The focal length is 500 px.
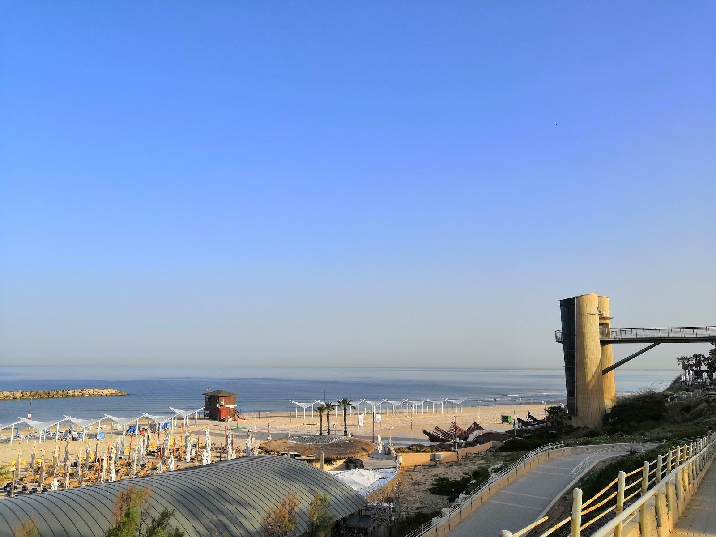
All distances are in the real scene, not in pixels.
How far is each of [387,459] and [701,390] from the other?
1208 inches

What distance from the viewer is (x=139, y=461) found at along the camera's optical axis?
3259 cm

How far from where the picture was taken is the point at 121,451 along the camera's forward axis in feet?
115

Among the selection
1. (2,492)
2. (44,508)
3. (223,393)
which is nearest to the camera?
(44,508)

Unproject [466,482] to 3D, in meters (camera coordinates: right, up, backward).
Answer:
(5.44, -10.69, -25.02)

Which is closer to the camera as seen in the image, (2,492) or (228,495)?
(228,495)

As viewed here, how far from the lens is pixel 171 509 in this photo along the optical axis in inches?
539

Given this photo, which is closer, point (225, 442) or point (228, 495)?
point (228, 495)

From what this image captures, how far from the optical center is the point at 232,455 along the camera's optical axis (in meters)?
34.4

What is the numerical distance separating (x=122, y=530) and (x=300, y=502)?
7.98m

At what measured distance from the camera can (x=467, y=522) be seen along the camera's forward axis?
1557 cm

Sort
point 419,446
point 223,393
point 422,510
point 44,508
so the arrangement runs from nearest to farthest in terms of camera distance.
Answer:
point 44,508
point 422,510
point 419,446
point 223,393

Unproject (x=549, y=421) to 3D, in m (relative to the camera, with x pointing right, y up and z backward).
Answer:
(17.78, -14.20, -46.59)

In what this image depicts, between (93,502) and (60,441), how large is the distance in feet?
143

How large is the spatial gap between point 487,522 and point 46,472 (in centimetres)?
2880

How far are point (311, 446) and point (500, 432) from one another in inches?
1051

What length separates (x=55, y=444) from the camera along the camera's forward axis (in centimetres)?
4769

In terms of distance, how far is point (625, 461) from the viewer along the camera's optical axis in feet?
60.1

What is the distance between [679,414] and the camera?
125 feet

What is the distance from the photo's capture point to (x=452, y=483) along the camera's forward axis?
25.2m

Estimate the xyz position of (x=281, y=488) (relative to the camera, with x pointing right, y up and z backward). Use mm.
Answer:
(-2623, -7561, -17234)

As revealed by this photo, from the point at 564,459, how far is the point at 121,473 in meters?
25.5

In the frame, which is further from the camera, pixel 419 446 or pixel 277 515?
pixel 419 446
